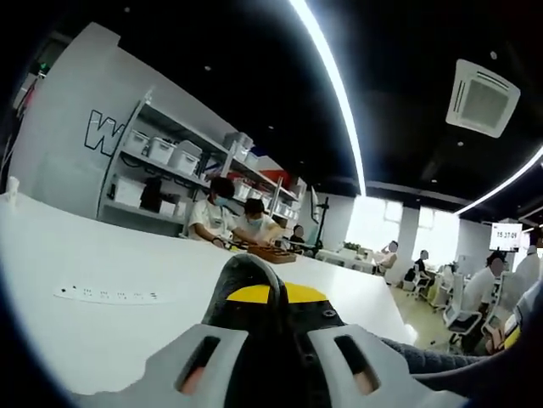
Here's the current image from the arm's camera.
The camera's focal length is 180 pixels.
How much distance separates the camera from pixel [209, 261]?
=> around 29.0 inches
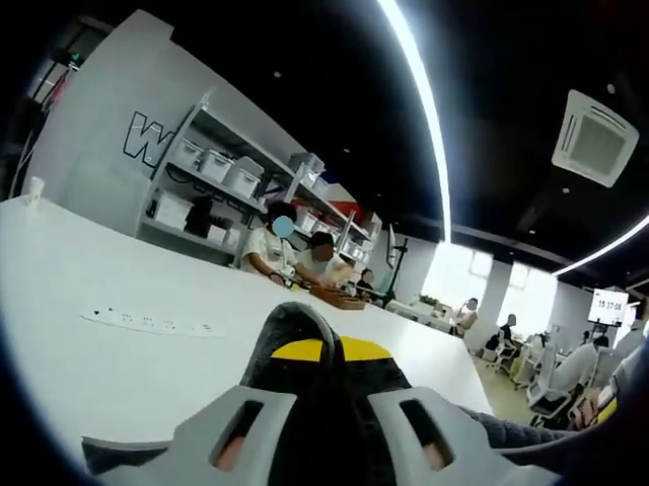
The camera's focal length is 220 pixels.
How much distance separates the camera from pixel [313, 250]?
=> around 69.3 inches
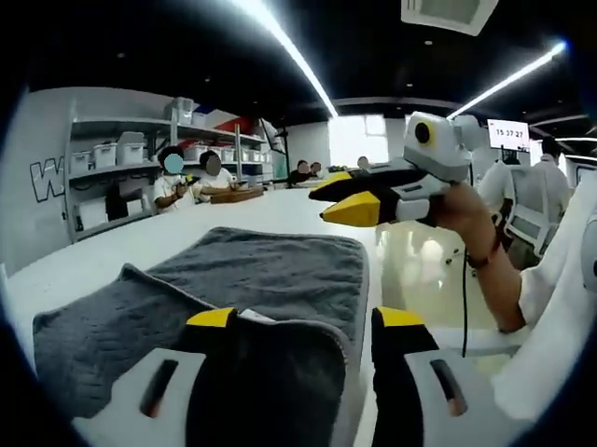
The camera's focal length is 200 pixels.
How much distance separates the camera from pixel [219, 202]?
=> around 47.9 inches
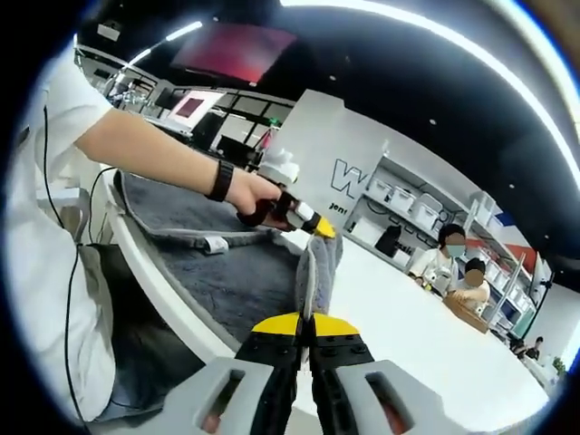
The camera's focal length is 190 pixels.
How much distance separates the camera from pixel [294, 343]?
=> around 3.0 inches
